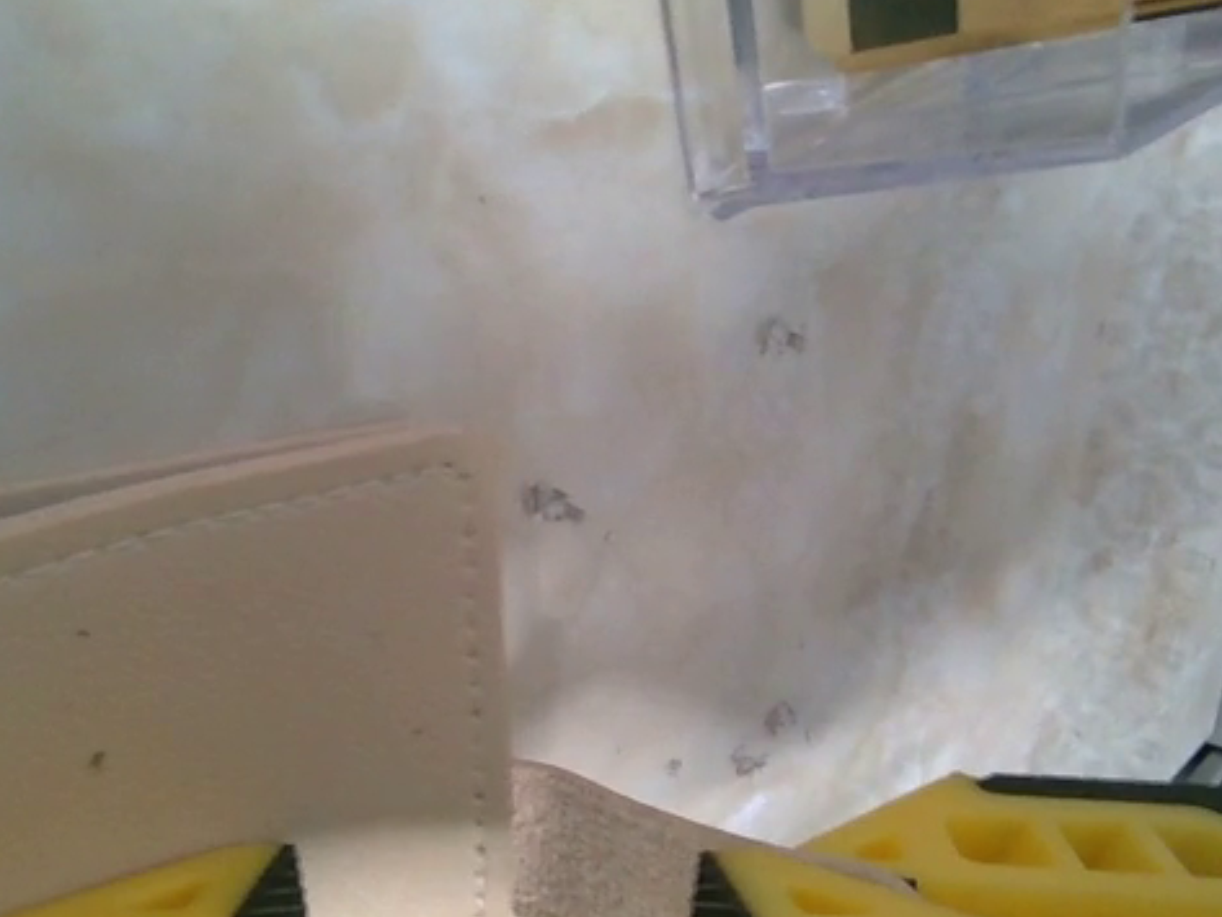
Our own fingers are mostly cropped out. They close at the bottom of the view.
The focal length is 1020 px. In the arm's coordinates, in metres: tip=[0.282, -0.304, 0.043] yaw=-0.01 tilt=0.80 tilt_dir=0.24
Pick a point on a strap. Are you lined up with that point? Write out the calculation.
Strap: pixel (608, 866)
Going straight down, the gripper lands at: (427, 853)
Offset right in the image ≈ 0.021 m
Offset up in the image ≈ -0.008 m
Image right, in the arm's axes = (cos(yaw), sin(yaw)) = (cos(-0.01), sin(-0.01)) = (1.000, -0.010)
Image up, in the arm's axes = (-sin(yaw), cos(yaw)) = (0.010, 1.000)
Move = offset right * image right + offset up * image up = 0.021 * (1.000, -0.010) + (-0.008) * (0.010, 1.000) = (0.021, -0.008) m
Target = tip + move = (0.282, -0.304) + (0.021, -0.008) = (0.303, -0.312) m
Length of the move = sqrt(0.021^2 + (-0.008)^2) = 0.022 m
Lined up (within 0.02 m)? 0.022 >= 0.02, so no
